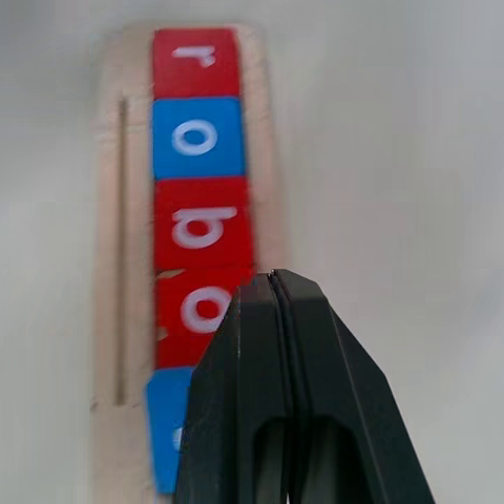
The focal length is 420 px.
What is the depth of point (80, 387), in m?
0.123
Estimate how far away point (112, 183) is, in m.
0.143
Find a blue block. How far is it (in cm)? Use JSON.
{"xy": [197, 131], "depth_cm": 14.6}
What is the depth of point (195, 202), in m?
0.136
